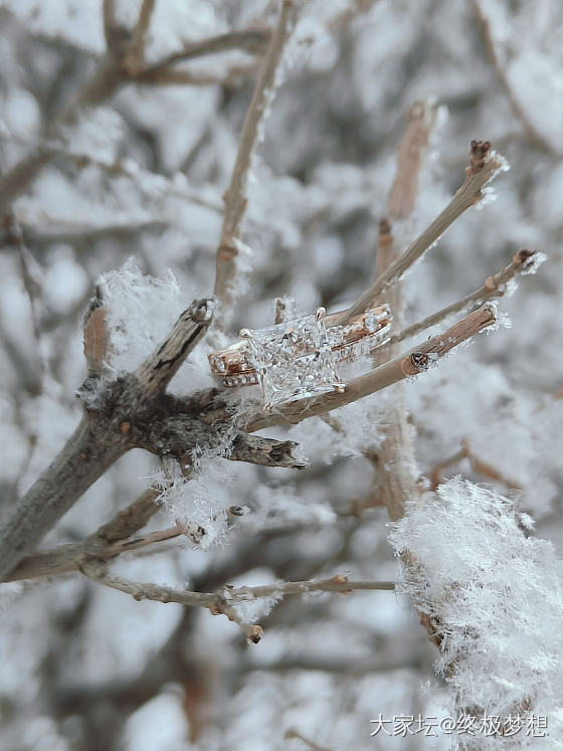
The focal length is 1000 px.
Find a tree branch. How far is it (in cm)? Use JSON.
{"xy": [228, 591], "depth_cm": 10.2}
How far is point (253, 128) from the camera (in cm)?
13.1
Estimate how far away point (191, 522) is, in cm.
10.5
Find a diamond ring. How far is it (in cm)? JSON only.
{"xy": [300, 353], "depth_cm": 10.5}
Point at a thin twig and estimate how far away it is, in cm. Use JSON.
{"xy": [376, 375], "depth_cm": 9.7}
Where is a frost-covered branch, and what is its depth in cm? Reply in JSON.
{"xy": [398, 210], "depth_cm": 15.0}
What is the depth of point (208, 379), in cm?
10.9
